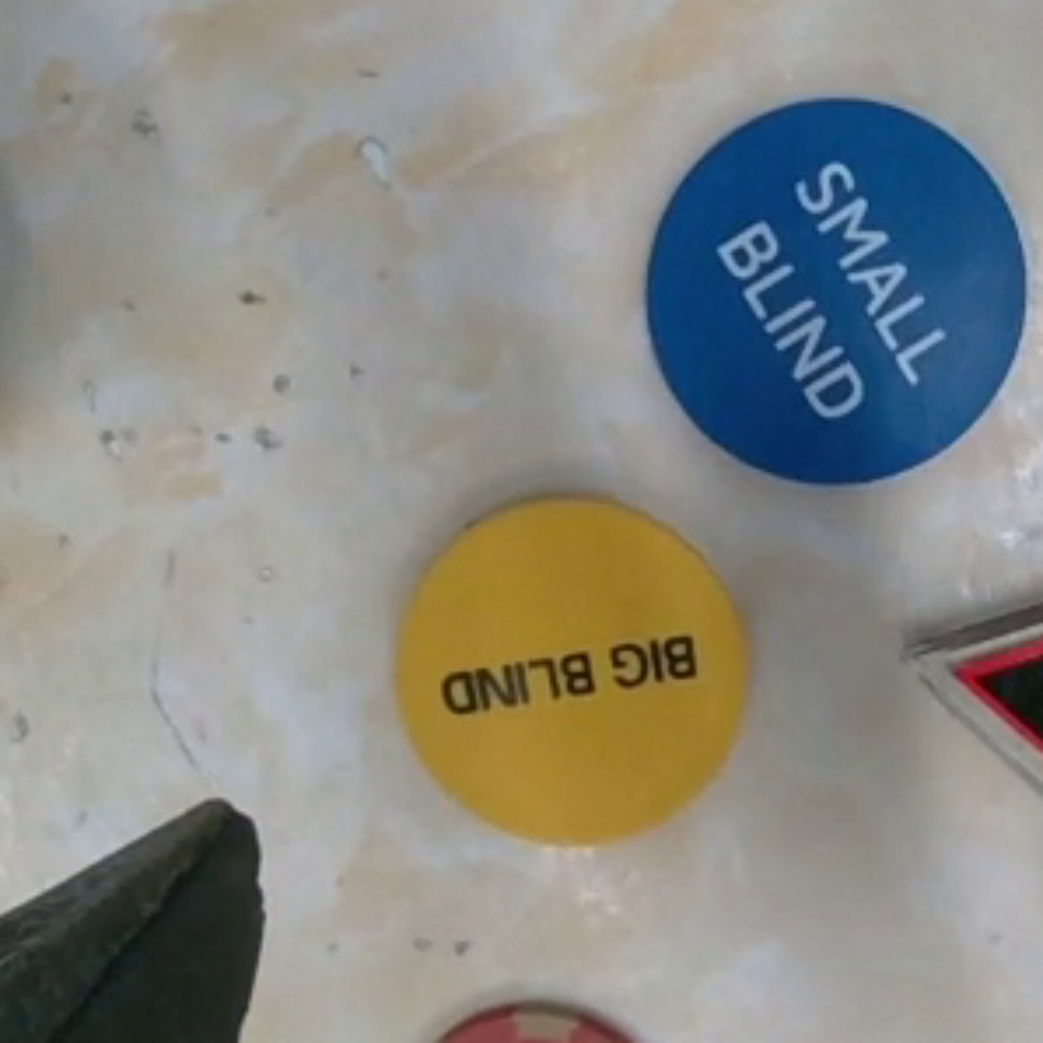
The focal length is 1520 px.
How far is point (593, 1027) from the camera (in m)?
0.22
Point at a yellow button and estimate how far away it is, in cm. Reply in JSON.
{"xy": [575, 663], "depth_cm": 20.5}
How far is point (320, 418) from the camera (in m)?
0.20
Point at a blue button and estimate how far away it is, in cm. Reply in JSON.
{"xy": [831, 295], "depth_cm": 19.4}
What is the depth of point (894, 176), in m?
0.19
